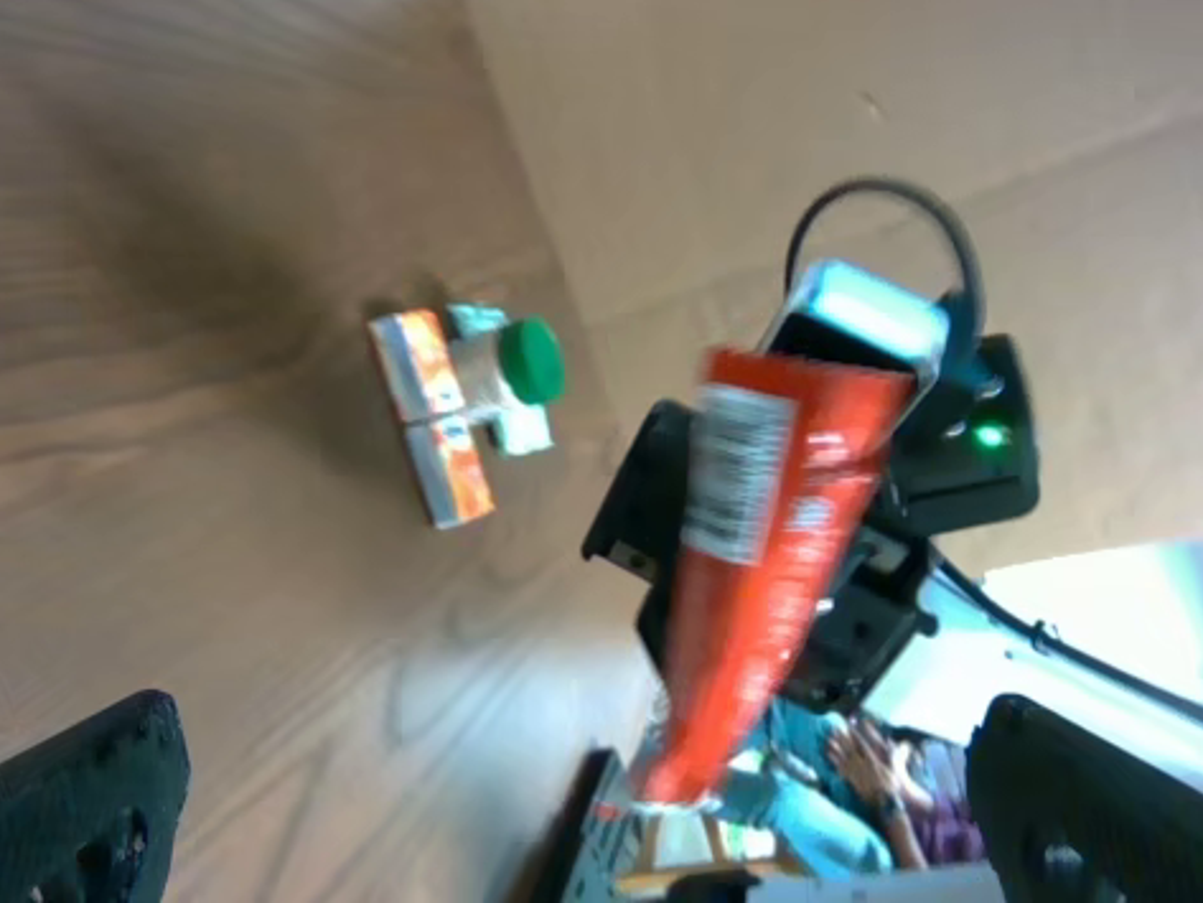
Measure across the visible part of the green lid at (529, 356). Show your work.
True size ~ 6.1 cm
Edge pixels: (517, 321), (545, 403)
Size in the image = sqrt((545 - 517)**2 + (403 - 321)**2) = 87 px
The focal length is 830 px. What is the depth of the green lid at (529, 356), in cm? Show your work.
Distance from the camera = focal length * true size / size in the image = 830 * 6.1 / 87 = 58.2 cm
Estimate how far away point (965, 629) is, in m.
0.329
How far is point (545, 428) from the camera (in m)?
0.791
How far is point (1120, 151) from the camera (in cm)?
76.5
